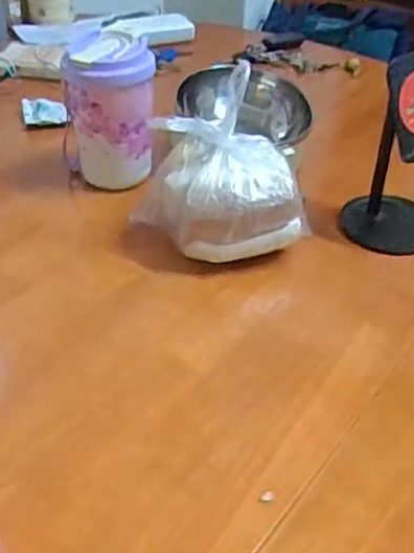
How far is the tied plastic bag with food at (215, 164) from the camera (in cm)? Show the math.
Opposite edges: (235, 65), (305, 236)
Real size ≈ 16.0 cm
Size in pixels = √((305 - 235)² + (236 - 65)²) = 185 px
Focal length ≈ 630 px
Distance = focal length × real size / size in pixels = 630 × 16.0 / 185 = 54.5 cm
